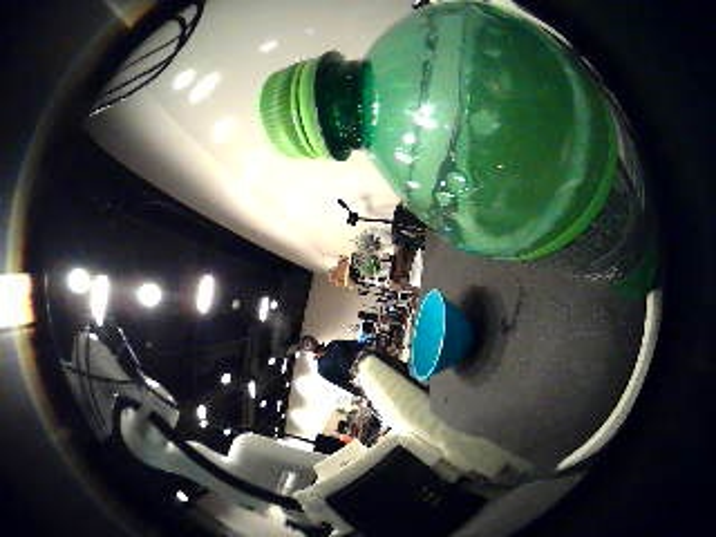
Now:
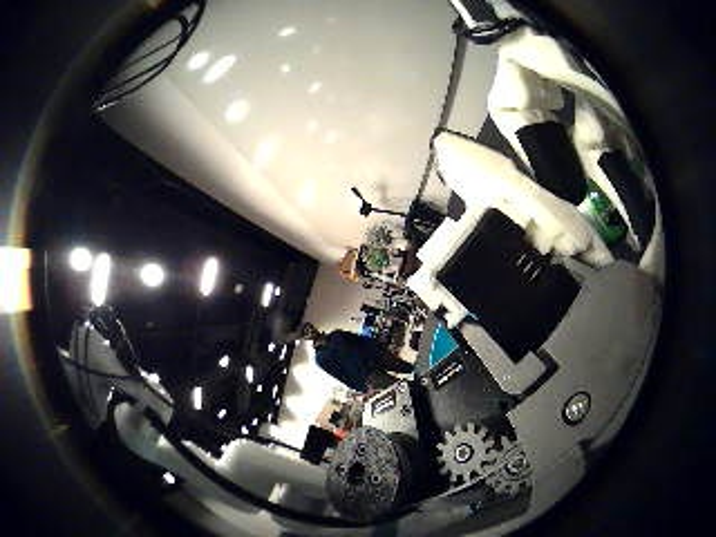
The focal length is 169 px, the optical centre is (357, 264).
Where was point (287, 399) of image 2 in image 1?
[292, 412]
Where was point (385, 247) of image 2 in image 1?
[375, 253]
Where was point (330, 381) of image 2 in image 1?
[333, 392]
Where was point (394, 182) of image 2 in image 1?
[377, 191]
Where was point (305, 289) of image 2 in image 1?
[301, 302]
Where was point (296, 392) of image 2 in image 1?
[300, 405]
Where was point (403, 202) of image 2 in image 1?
[388, 209]
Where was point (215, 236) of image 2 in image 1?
[210, 253]
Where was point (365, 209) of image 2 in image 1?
[352, 218]
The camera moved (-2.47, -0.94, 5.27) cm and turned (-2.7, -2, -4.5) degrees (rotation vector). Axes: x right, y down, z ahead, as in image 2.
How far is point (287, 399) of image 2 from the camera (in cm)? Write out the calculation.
Same point in image 1: (292, 412)
Lens distortion: too large to triangulate
Depth ≈ 565.2 cm
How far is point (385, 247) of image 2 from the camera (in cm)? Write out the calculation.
Same point in image 1: (375, 253)
Lens distortion: small
Corrected for the turn = (375, 253) rotated by (2.7, 2, 4.5) degrees = (382, 247)
Disparity in x = 382 - 385 = -3 px, too small to triangulate
Depth ≈ 155.7 cm
